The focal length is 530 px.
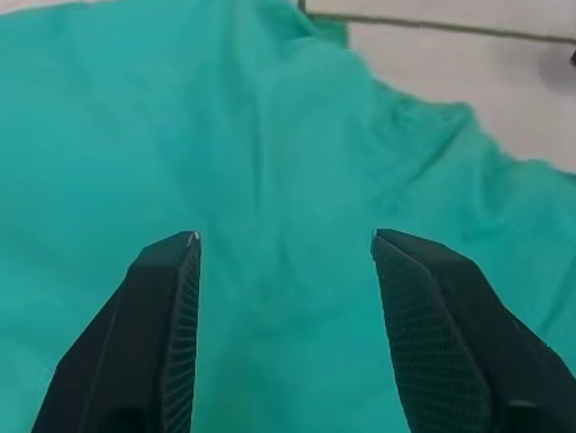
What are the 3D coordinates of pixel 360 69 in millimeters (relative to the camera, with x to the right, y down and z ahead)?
(35, -73, 259)

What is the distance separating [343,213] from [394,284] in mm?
114

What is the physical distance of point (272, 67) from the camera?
0.792 feet

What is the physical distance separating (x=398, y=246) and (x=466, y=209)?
0.479 ft

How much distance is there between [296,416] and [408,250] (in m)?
0.083

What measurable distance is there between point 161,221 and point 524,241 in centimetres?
15.7

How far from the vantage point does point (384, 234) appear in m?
0.107

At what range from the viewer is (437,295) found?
0.248ft

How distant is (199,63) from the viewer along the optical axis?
0.241 m

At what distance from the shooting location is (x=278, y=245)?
193mm

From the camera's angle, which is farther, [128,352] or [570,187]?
[570,187]

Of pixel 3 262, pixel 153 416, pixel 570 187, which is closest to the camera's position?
pixel 153 416

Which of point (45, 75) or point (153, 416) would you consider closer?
point (153, 416)

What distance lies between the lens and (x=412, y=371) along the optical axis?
85mm

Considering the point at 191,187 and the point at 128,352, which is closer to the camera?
the point at 128,352

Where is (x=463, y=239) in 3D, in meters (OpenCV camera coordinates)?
(0.073, 0.010, 0.225)

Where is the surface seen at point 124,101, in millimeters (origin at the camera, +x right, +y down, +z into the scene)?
(-71, -50, 220)

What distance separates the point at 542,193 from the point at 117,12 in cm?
22.2

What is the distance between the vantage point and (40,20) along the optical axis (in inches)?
9.40

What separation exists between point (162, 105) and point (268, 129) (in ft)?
0.158

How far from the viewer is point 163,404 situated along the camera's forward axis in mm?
64

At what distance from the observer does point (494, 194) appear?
0.239 meters

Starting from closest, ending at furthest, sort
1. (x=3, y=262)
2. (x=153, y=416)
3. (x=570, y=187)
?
(x=153, y=416) → (x=3, y=262) → (x=570, y=187)
